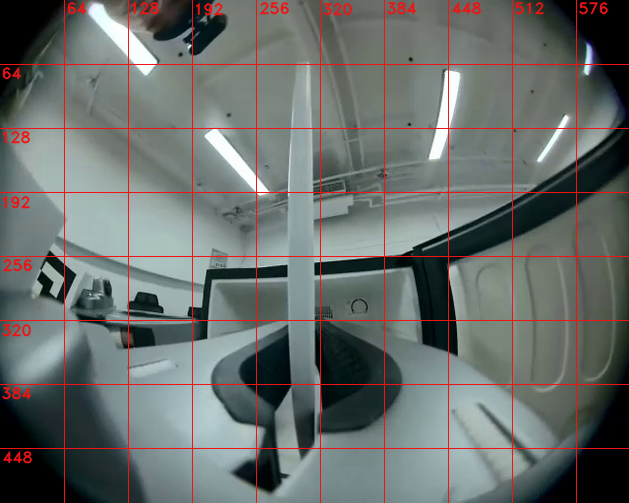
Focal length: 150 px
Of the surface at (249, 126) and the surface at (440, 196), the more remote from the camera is the surface at (440, 196).
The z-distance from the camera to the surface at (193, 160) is 6.2 feet.
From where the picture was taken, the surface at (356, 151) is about 7.0 feet away.
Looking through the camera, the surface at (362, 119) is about 5.6 feet away.
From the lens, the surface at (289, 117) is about 5.3 feet away.
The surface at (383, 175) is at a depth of 6.3 feet.
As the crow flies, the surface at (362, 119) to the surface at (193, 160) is 9.2 feet.
